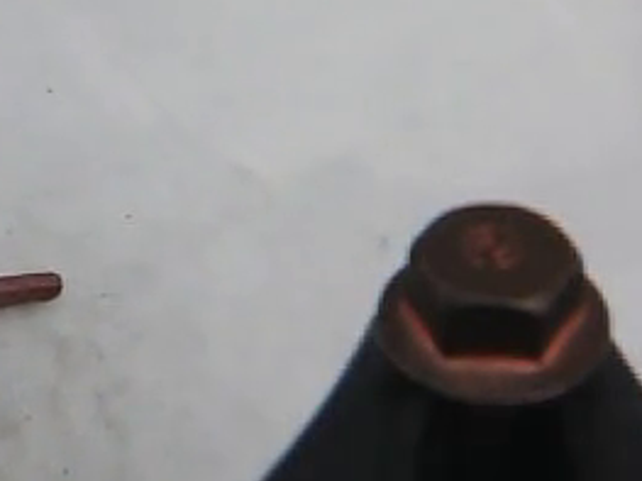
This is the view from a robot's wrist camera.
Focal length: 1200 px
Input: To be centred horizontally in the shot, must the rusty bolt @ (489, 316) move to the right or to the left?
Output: Left.
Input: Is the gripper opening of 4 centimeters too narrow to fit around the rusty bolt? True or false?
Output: False.
